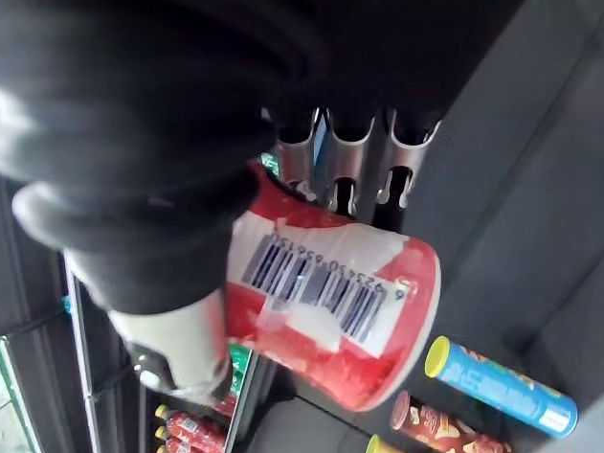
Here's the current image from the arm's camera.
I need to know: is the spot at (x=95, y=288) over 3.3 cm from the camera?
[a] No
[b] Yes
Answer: b
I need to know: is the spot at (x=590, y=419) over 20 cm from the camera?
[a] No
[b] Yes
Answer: b
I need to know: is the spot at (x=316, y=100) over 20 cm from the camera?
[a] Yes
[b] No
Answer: b
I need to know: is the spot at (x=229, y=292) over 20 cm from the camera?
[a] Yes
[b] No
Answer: b
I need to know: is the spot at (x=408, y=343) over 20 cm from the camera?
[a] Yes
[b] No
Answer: b
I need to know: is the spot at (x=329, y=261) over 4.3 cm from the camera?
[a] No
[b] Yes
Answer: b
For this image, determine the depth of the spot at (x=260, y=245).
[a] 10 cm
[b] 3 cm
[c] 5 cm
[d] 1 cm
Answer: a
